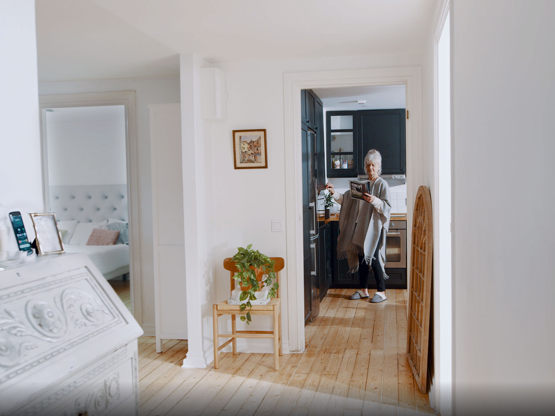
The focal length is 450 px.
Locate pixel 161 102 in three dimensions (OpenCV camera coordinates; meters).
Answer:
(-1.04, -0.94, 4.01)

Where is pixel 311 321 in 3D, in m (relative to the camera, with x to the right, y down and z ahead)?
(0.33, 1.10, 4.33)

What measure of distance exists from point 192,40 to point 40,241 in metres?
1.94

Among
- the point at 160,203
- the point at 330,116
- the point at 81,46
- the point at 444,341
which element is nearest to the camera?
the point at 444,341

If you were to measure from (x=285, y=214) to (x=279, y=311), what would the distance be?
29.9 inches

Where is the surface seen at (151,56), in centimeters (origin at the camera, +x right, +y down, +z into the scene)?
(-95, -114, 339)

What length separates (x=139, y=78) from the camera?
4.02 m

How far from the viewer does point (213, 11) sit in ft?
8.27

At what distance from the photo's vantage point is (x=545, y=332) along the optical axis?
2.26 ft

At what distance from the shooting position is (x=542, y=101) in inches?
27.3

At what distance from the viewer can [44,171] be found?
12.7 feet

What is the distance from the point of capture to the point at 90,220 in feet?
14.3

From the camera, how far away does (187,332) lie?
382 centimetres

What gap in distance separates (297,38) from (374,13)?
0.61 metres

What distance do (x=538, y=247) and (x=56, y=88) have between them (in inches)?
166

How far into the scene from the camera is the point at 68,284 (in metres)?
1.42

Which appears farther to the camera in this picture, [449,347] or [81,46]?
[81,46]

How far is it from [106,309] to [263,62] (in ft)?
8.53

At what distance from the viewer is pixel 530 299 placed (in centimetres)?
78

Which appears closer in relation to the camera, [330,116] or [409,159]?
[409,159]

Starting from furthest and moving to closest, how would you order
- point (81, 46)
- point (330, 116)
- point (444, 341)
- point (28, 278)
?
point (330, 116) > point (81, 46) > point (444, 341) > point (28, 278)

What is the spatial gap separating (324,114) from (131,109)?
9.37 feet

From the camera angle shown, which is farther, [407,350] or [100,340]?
[407,350]
